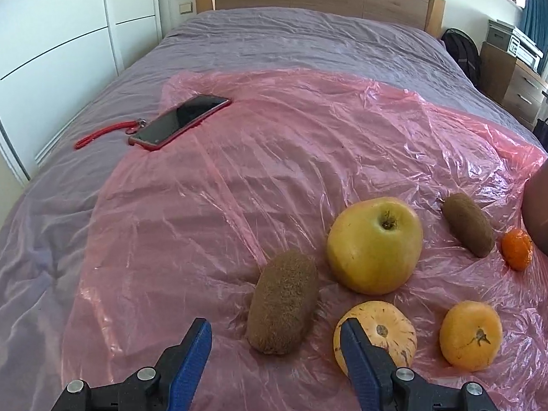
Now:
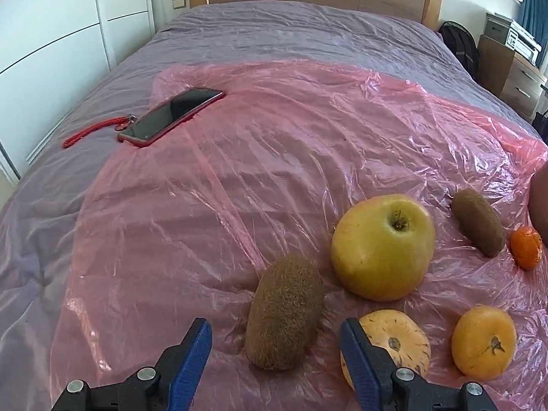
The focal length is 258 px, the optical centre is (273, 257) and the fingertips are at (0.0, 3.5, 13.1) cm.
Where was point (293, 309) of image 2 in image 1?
[290, 297]
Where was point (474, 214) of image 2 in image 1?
[464, 217]
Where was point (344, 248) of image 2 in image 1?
[337, 245]
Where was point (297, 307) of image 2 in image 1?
[294, 296]
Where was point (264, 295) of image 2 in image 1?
[264, 286]
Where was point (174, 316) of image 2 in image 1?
[183, 305]
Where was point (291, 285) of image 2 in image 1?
[289, 276]
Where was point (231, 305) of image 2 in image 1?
[234, 295]
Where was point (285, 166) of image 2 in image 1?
[286, 171]
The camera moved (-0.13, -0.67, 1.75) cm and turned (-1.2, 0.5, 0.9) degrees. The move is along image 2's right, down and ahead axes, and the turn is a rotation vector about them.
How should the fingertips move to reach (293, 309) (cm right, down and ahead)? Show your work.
Same point in image 1: (290, 297)
Lens distortion: small
With the camera's turn undone = (290, 297) rotated by (1.2, -0.5, -0.9) degrees = (288, 291)
Disparity in y = 291 - 309 = -18 px
Pixels from centre = 291 - 257 = 34 px
Depth = (focal length × move down - pixels from centre × move ahead) / disparity = (258 × (-0.67) - 34 × 1.75) / (-18) = (-172.86 - 59.5) / (-18) = -232.36 / (-18) = 12.9 cm
Right of the camera = (x - centre x) × depth / focal length = (293 - 273) × 12.9 / 258 = 1.0 cm
Down from the camera = (y - centre y) × depth / focal length = (309 - 257) × 12.9 / 258 = 2.6 cm
From the fingertips = (right, down, depth) - fingertips = (1.0, 2.6, 12.9) - (0.0, 3.5, 13.1) = (1.0, -0.9, -0.2) cm
Is that point where the fingertips would close? yes
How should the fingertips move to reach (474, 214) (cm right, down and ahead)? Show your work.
Same point in image 1: (464, 217)
Lens distortion: too large to triangulate
Estimated depth ≈ 17.1 cm
Right of the camera ≈ 17.4 cm
Down from the camera ≈ -3.7 cm
From the fingertips = (right, down, depth) - fingertips = (17.4, -3.7, 17.1) - (0.0, 3.5, 13.1) = (17.4, -7.2, 4.0) cm
Is that point where the fingertips would close? no
